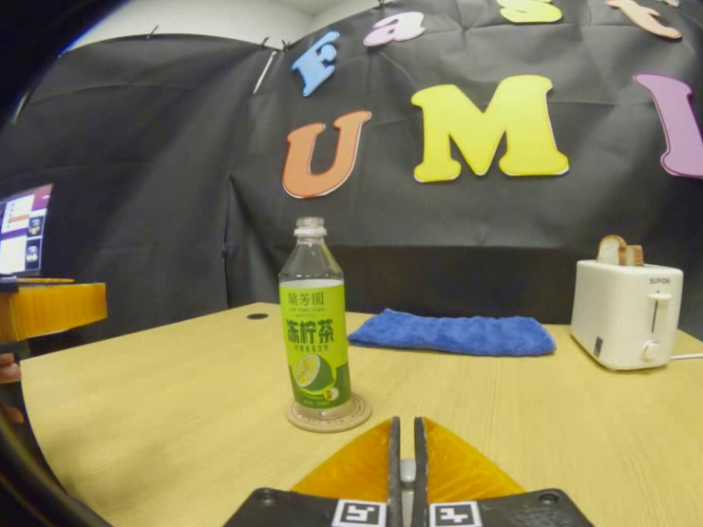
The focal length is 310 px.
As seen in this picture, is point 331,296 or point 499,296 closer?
point 331,296

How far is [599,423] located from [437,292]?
47.3 cm

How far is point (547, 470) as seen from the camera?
137 mm

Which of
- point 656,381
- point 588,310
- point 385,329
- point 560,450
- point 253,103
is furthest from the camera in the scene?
point 253,103

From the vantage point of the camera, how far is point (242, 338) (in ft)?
1.81

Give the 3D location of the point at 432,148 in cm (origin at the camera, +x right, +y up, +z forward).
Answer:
(17.7, 31.1, 64.8)

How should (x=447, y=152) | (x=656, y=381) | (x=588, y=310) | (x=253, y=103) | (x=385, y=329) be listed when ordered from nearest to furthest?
(x=656, y=381) → (x=588, y=310) → (x=385, y=329) → (x=447, y=152) → (x=253, y=103)

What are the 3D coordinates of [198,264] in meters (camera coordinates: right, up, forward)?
(-0.564, 0.008, 1.002)

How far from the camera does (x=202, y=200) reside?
1.02 m

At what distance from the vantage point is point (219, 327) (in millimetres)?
640

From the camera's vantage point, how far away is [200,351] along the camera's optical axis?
1.532 feet

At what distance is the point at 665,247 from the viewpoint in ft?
1.11

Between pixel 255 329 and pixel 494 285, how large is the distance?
513mm

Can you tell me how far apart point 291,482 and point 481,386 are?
247 millimetres

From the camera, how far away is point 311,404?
25.1cm

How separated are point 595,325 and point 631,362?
3.71 inches

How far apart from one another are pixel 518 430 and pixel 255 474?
233mm

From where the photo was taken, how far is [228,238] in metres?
1.06

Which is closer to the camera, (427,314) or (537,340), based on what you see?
(537,340)

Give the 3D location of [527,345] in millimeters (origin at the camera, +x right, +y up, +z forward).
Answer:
(265, -140, 388)

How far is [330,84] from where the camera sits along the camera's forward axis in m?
0.88

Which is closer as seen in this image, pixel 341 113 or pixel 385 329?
pixel 385 329

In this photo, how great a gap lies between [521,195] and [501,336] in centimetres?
32.6
